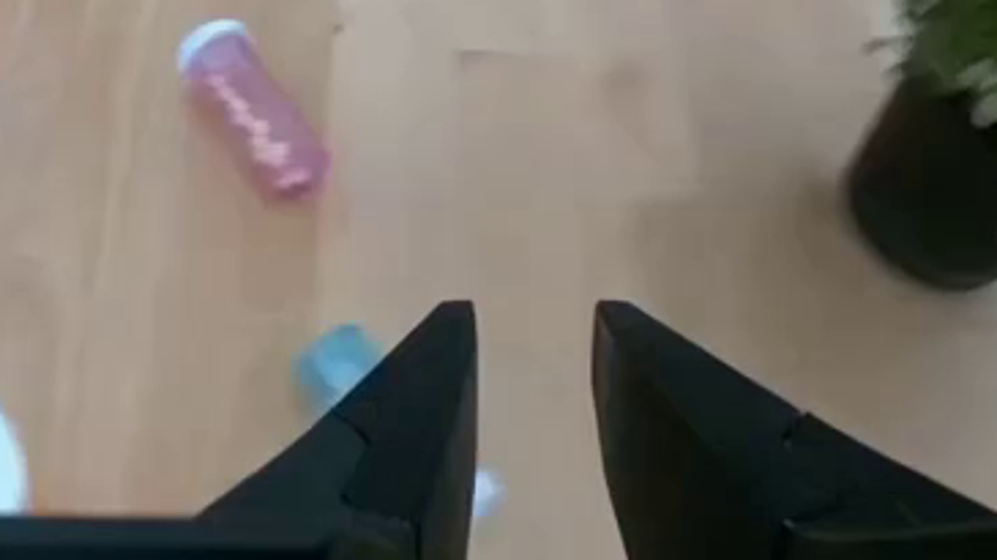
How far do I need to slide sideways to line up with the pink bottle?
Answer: 7.7 centimeters left.
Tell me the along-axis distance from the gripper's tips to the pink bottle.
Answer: 19.6 centimeters.
